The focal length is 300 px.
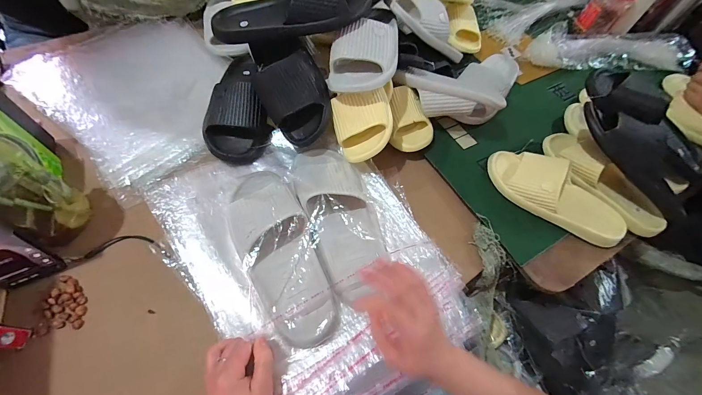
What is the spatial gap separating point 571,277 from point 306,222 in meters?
0.445

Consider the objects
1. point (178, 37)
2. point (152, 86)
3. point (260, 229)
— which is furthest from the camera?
point (178, 37)

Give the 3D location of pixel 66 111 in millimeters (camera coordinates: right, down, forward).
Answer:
(-536, -161, 560)

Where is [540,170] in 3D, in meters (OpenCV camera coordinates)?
(0.339, -0.048, 0.532)

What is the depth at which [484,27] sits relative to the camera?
0.847 metres

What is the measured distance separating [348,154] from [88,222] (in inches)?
17.26

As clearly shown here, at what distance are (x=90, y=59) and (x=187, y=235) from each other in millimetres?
513

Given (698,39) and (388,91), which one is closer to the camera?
(388,91)

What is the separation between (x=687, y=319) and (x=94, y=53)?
4.765 feet

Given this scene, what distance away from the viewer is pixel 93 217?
484 millimetres

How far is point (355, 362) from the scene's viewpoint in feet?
1.308

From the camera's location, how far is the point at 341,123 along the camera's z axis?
1.723ft

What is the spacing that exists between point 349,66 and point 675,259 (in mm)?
749

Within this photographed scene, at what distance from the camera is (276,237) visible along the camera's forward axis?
41.5 centimetres

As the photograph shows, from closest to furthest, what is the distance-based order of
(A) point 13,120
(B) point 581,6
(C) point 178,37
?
(A) point 13,120, (C) point 178,37, (B) point 581,6

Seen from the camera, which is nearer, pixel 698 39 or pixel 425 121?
pixel 425 121

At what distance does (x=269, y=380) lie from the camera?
0.359 metres

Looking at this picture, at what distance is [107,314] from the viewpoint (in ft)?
1.459

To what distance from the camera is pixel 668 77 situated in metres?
0.787

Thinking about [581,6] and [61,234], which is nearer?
[61,234]

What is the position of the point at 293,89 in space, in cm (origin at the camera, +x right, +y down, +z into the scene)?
(-9.8, -18.3, 50.5)

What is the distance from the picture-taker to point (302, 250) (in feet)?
1.389

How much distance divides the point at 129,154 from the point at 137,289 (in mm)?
234
